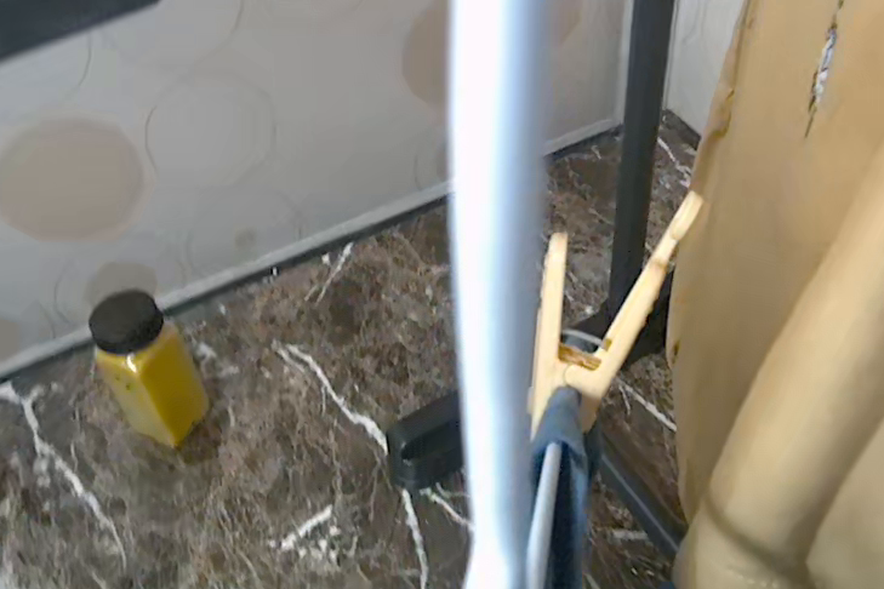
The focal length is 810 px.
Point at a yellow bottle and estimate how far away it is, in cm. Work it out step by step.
Location: (144, 359)
Edge pixels: (107, 298), (186, 435)
Apparent size = sqrt((186 - 107)**2 + (435 - 298)**2) = 158 px
True size ~ 10.7 cm
Depth = focal length * true size / apparent size = 810 * 10.7 / 158 = 54.9 cm
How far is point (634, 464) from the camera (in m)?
0.558
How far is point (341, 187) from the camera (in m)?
0.764
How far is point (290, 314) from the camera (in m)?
0.660
